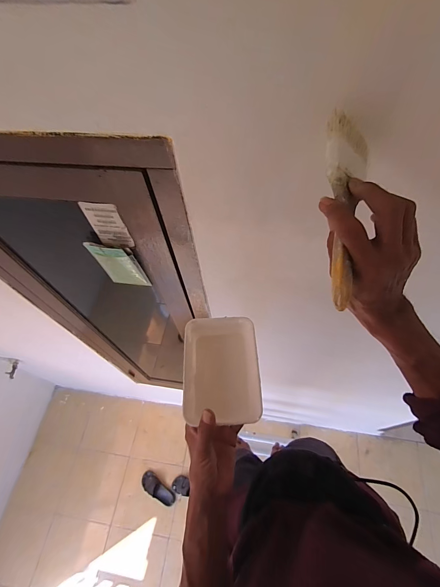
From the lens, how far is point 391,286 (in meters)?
0.280

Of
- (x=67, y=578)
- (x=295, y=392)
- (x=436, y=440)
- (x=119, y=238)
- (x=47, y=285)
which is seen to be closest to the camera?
(x=436, y=440)

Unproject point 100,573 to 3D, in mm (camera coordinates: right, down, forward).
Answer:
(-765, 1806, 1794)

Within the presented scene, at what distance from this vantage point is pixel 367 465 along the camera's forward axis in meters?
1.823

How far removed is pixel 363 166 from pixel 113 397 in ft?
7.956

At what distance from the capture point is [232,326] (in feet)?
1.579

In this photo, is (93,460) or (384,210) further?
(93,460)

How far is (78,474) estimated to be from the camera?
211.7cm

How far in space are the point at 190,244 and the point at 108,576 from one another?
233.3 centimetres

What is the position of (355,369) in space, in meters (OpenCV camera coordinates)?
(0.523, 0.291, 1.085)

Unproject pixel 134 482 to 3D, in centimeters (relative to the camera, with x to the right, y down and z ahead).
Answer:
(-60.6, 133.6, 198.5)

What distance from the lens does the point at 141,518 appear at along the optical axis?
189.6 cm

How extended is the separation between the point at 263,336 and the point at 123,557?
182.4 centimetres

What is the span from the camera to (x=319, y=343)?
1.153 metres

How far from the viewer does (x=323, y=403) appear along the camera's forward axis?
48.81 inches

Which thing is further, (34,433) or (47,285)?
(34,433)

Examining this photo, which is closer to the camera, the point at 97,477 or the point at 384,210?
the point at 384,210

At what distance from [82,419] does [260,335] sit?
5.953 ft

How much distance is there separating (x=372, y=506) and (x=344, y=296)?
0.394 metres

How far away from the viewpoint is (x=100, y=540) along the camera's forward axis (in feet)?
6.648

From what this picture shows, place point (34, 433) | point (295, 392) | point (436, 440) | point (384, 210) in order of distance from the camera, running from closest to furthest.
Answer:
point (384, 210) < point (436, 440) < point (295, 392) < point (34, 433)

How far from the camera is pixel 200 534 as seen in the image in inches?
14.32

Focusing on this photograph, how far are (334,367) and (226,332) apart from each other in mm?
837
